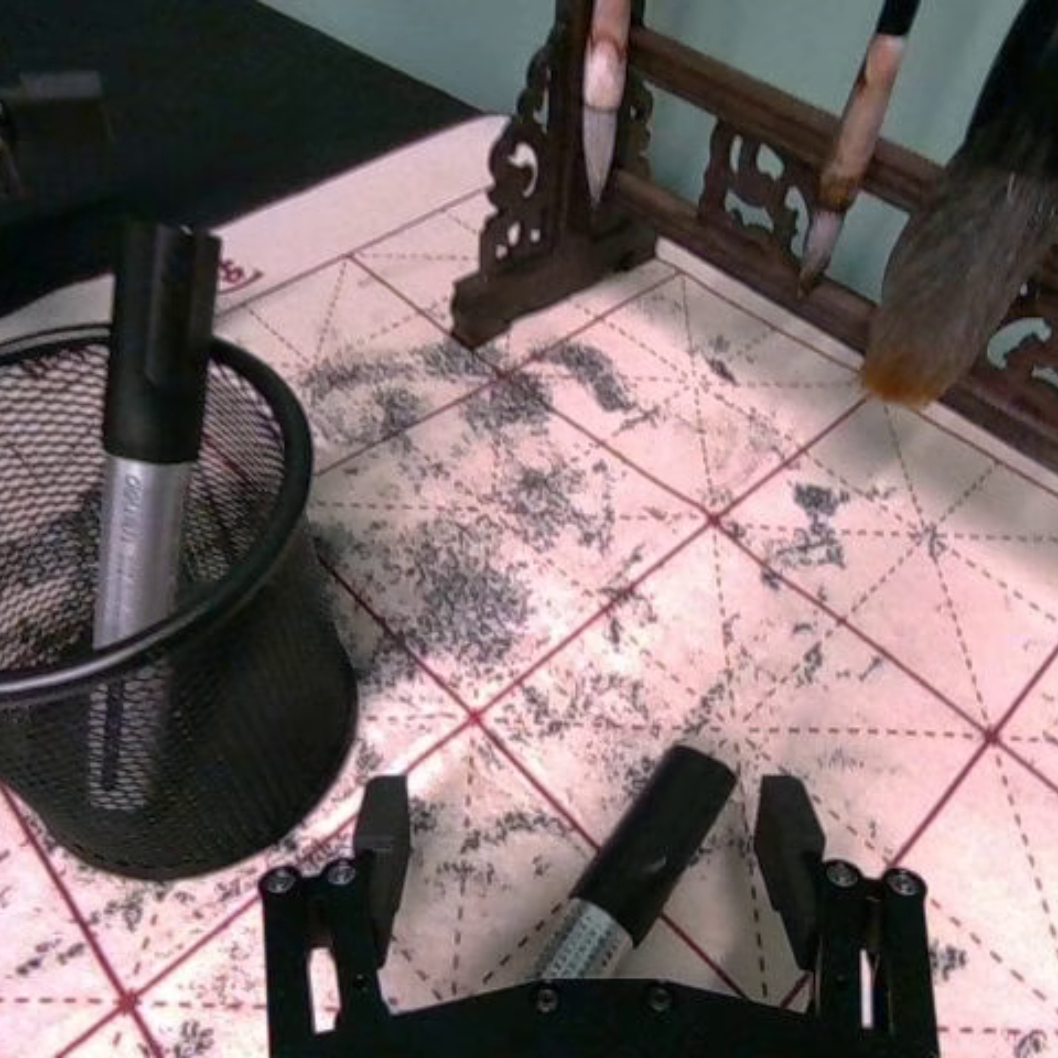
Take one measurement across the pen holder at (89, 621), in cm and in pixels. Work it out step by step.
True size ≈ 12.2 cm
Edge pixels: (37, 335), (135, 875)
Apparent size = √((135 − 37)² + (875 − 335)²) = 549 px
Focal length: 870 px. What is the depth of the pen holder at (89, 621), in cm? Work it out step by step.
Distance from the camera = focal length × true size / apparent size = 870 × 12.2 / 549 = 19.3 cm
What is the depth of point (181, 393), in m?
0.166
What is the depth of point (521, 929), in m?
0.200
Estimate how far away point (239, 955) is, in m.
0.194
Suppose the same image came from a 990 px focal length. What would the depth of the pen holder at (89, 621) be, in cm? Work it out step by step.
Distance from the camera = focal length × true size / apparent size = 990 × 12.2 / 549 = 22.0 cm
